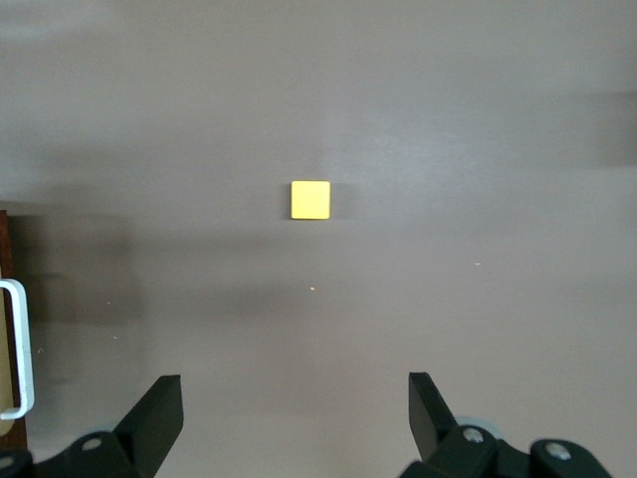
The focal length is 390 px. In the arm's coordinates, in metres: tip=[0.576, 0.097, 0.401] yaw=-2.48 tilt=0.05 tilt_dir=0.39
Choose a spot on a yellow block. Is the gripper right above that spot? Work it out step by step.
Yellow block: at (311, 194)
Spot straight below the gripper: (323, 252)
Error right in the image ≈ -0.013 m
Error up in the image ≈ 0.084 m
Image right, in the arm's axes = (cos(yaw), sin(yaw)) = (cos(-2.48), sin(-2.48)) = (-0.789, -0.614)
Image up, in the arm's axes = (-sin(yaw), cos(yaw)) = (0.614, -0.789)
Move = error right * image right + error up * image up = -0.013 * (-0.789, -0.614) + 0.084 * (0.614, -0.789) = (0.062, -0.058) m
Goal = tip + move = (0.576, 0.097) + (0.062, -0.058) = (0.638, 0.039) m
Distance to move = sqrt(0.062^2 + (-0.058)^2) = 0.085 m
Lined up (within 0.02 m)? 0.085 >= 0.02, so no
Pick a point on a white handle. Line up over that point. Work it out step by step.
White handle: at (16, 289)
Spot straight below the gripper: (323, 252)
Error right in the image ≈ -0.347 m
Error up in the image ≈ -0.020 m
Image right, in the arm's axes = (cos(yaw), sin(yaw)) = (cos(-2.48), sin(-2.48)) = (-0.789, -0.614)
Image up, in the arm's axes = (-sin(yaw), cos(yaw)) = (0.614, -0.789)
Move = error right * image right + error up * image up = -0.347 * (-0.789, -0.614) + (-0.020) * (0.614, -0.789) = (0.262, 0.229) m
Goal = tip + move = (0.576, 0.097) + (0.262, 0.229) = (0.838, 0.326) m
Distance to move = sqrt(0.262^2 + 0.229^2) = 0.348 m
Lined up before moving (within 0.02 m)? 0.348 >= 0.02, so no
